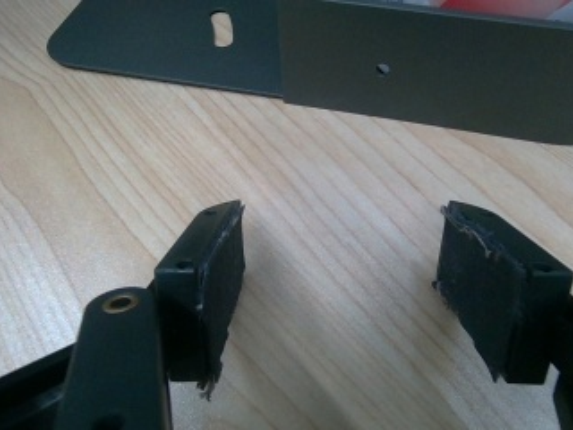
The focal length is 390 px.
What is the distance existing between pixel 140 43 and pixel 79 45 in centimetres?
2.5

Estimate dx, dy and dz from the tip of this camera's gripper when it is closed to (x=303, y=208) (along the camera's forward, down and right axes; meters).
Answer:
(0.008, -0.008, -0.009)

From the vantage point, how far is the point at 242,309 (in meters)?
0.105

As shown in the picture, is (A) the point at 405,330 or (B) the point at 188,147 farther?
(B) the point at 188,147

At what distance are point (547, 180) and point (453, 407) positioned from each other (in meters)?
0.078

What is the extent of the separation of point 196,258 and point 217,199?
0.185ft

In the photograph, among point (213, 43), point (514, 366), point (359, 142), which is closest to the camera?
point (514, 366)

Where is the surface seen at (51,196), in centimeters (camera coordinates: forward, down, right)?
(12.6, -0.6, -7.4)

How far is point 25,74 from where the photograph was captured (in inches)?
6.13

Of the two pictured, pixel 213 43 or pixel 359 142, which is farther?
pixel 213 43

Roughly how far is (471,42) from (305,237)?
71 mm

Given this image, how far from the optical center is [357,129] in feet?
0.441

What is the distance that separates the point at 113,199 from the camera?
124 mm

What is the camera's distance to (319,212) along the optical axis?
11.8 cm

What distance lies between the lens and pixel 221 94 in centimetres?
14.6

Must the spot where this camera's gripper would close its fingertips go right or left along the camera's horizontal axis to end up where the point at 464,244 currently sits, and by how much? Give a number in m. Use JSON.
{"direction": "right", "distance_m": 0.023}

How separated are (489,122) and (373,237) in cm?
5.8

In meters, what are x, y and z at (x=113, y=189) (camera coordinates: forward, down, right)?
(0.126, -0.008, -0.055)

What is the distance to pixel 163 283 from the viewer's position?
0.065 metres

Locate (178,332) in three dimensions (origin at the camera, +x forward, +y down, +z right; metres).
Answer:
(0.067, 0.020, -0.018)

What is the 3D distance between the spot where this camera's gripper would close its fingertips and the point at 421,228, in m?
0.027

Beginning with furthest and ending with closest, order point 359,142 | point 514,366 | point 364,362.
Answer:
point 359,142
point 364,362
point 514,366

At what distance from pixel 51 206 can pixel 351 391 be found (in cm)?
10.4

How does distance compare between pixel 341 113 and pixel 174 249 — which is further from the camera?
pixel 341 113

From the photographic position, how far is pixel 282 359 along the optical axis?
0.321 ft

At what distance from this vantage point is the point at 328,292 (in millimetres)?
106

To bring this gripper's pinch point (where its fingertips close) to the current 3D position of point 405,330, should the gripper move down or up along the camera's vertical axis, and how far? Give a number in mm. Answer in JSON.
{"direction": "down", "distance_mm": 24}
